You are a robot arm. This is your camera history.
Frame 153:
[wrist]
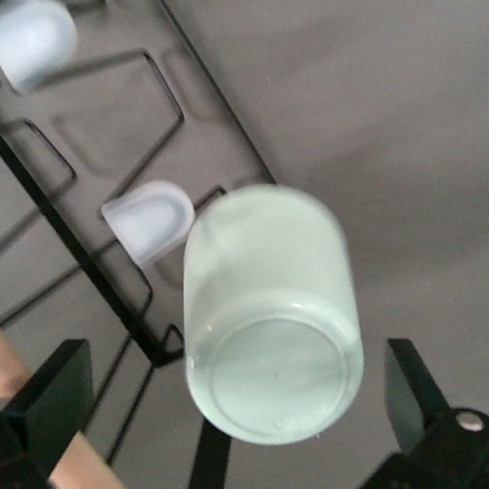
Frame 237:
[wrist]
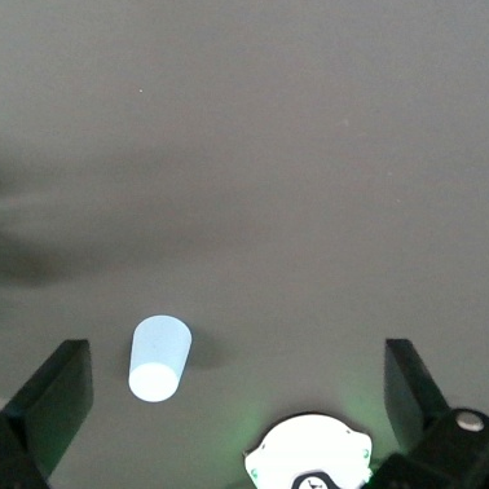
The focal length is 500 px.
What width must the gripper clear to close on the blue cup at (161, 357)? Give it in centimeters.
7 cm.
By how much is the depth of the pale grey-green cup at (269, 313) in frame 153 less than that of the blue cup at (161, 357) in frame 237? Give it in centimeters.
43 cm.
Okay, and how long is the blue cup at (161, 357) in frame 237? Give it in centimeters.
11 cm.
